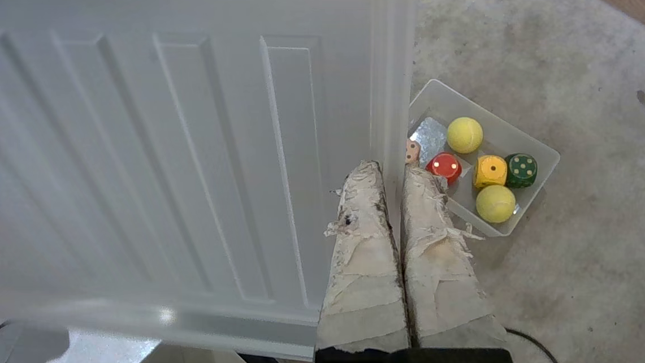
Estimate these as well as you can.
Input: Is the green die at pixel <520, 162> thinner than 30 mm in width? (Y/N)
Output: N
Input: Assess: is the ball at pixel <464, 134> too wide for a finger spread of 100 mm? (Y/N)
Output: N
Input: To be horizontally centred in the wrist-camera photo, does the yellow die at pixel <490, 171> need to move right or left?
Output: left
Input: Left or right: in which direction does the ball at pixel <464, 134> need to move to be horizontally centred, with the camera kept still?
Output: left
Input: Given a 100 mm finger opening, is the yellow die at pixel <490, 171> too wide? (Y/N)
Output: N
Input: Measured from the camera's view, what's the offset of the green die at pixel <520, 162> from the yellow die at pixel <490, 171> in left/right, up/down and forward/back? No need to be exact.
Output: 52 mm to the right, then 15 mm up, then 1 mm back
